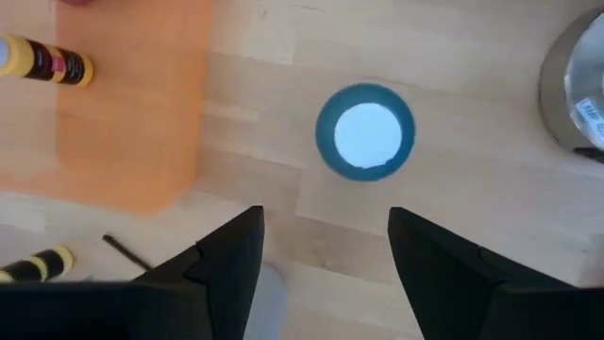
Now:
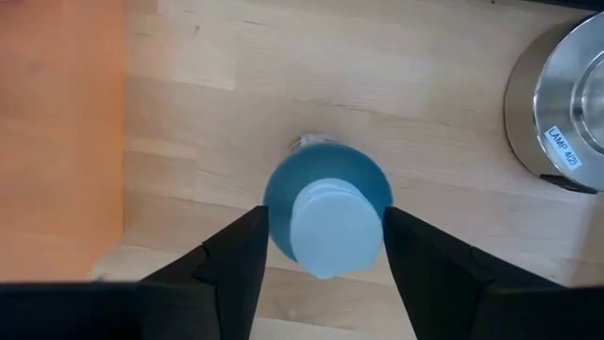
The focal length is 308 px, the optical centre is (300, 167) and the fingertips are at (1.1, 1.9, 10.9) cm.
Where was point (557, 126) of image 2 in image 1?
[588, 98]
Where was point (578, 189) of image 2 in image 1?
out of view
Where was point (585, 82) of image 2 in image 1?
out of view
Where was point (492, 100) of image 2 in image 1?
[527, 79]
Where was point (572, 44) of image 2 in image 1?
[602, 28]
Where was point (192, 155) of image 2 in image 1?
[255, 119]
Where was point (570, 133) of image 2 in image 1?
[601, 106]
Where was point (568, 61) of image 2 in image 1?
[600, 43]
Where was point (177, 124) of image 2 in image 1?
[244, 92]
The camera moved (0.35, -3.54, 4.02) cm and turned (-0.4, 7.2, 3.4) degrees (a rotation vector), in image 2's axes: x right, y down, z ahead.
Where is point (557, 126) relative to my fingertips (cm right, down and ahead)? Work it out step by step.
Match in image 1: (588, 98)
Lens distortion: small
Corrected for the turn = (588, 98) rotated by (0.4, -7.2, -3.4) degrees = (519, 88)
Disparity in x = 519 - 557 = -38 px
Pixels from centre = 519 - 300 = 219 px
Depth = (focal length * move right - pixels from centre * move ahead) / disparity = (308 * 0.35 - 219 * 4.02) / (-38) = (107.8 - 880.38) / (-38) = -772.58 / (-38) = 20.3 cm
Right of the camera: about 17.2 cm
Down from the camera: about -2.8 cm
Offset = (right, down, depth) - fingertips = (17.2, -2.8, 20.3) - (1.1, 1.9, 10.9) = (16.1, -4.7, 9.4) cm
Between the fingers? no
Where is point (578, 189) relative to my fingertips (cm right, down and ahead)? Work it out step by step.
Match in image 1: out of view, so can't triangulate
Estimated depth: about 22.5 cm
Right of the camera: about 20.6 cm
Down from the camera: about 1.6 cm
Offset = (right, down, depth) - fingertips = (20.6, 1.6, 22.5) - (1.1, 1.9, 10.9) = (19.5, -0.3, 11.6) cm
Between the fingers? no
